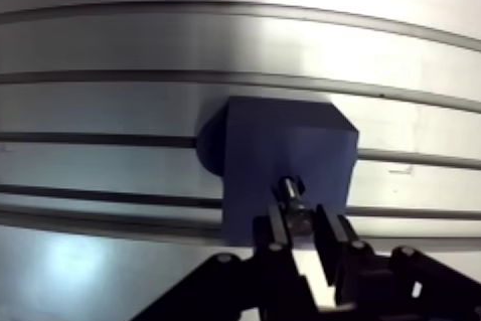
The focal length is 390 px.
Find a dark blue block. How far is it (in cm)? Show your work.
Location: (285, 151)
Edge pixels: (221, 177), (357, 131)
Span in pixels = sqrt((357 - 221)**2 + (177 - 131)**2) = 144 px
Real span ~ 8.2 cm
Distance = focal length * real span / span in pixels = 390 * 8.2 / 144 = 22.2 cm
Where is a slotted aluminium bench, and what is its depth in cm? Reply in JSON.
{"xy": [58, 100], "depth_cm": 27.2}
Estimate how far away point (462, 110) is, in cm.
26.7
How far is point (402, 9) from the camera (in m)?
0.237
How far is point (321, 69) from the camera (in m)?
0.260
